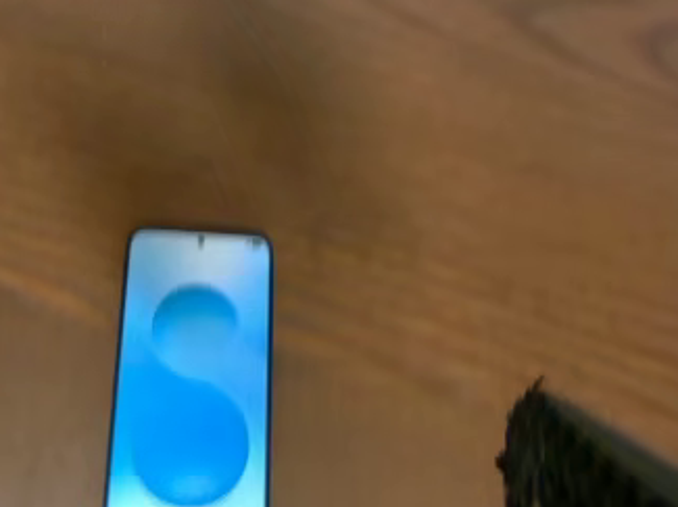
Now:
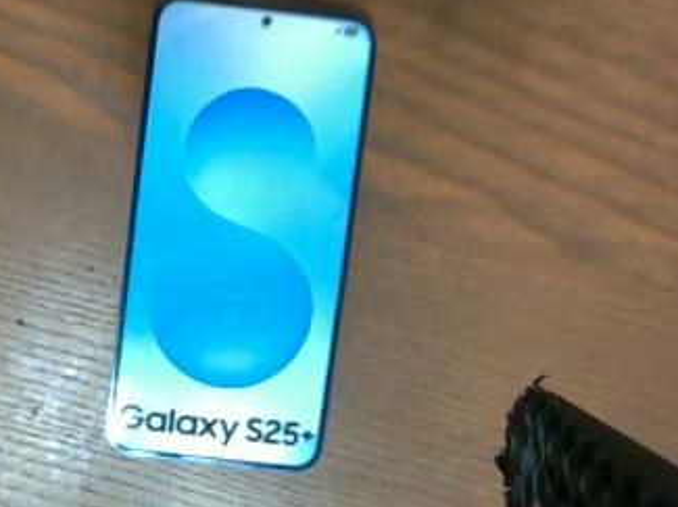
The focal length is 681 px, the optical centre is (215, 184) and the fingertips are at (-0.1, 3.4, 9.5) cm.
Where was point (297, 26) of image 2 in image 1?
[221, 243]
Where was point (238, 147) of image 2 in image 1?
[188, 327]
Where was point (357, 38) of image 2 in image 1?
[261, 248]
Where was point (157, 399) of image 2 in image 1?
out of view
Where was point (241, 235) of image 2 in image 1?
[195, 390]
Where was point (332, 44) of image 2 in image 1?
[246, 254]
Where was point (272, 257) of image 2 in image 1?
[218, 405]
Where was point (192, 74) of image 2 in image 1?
[153, 278]
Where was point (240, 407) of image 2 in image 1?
out of view
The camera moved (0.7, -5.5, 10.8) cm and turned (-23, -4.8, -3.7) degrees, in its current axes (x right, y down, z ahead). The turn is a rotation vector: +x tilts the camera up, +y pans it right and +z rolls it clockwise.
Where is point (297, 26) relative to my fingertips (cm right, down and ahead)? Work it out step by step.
In image 1: (221, 243)
Lens distortion: small
Corrected for the turn = (221, 243) rotated by (23, 4.8, 3.7) degrees = (286, -36)
Shift in y = -36 - 26 = -62 px
Pixels from centre = -36 - 184 = -220 px
Depth = (focal length * move down - pixels from centre * move ahead) / shift = (681 * (-5.5) - (-220) * 10.8) / (-62) = (-3745.5 - (-2376)) / (-62) = -1369.5 / (-62) = 22.1 cm
Right of the camera = (x - centre x) * depth / focal length = (297 - 215) * 22.1 / 681 = 2.7 cm
Down from the camera = (y - centre y) * depth / focal length = (26 - 184) * 22.1 / 681 = -5.1 cm
From the fingertips = (right, down, depth) - fingertips = (2.7, -5.1, 22.1) - (-0.1, 3.4, 9.5) = (2.8, -8.5, 12.6) cm
Is that point where the fingertips would close? no
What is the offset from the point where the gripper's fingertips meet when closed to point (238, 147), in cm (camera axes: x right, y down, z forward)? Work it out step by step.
In image 1: (188, 327)
Lens distortion: small
Corrected for the turn = (188, 327) rotated by (23, 4.8, 3.7) degrees = (246, 50)
Shift in y = 50 - 147 = -97 px
Pixels from centre = 50 - 184 = -134 px
Depth = (focal length * move down - pixels from centre * move ahead) / shift = (681 * (-5.5) - (-134) * 10.8) / (-97) = (-3745.5 - (-1447.2)) / (-97) = -2298.3 / (-97) = 23.7 cm
Right of the camera = (x - centre x) * depth / focal length = (238 - 215) * 23.7 / 681 = 0.8 cm
Down from the camera = (y - centre y) * depth / focal length = (147 - 184) * 23.7 / 681 = -1.3 cm
From the fingertips = (right, down, depth) - fingertips = (0.8, -1.3, 23.7) - (-0.1, 3.4, 9.5) = (0.9, -4.7, 14.2) cm
Is that point where the fingertips would close? no
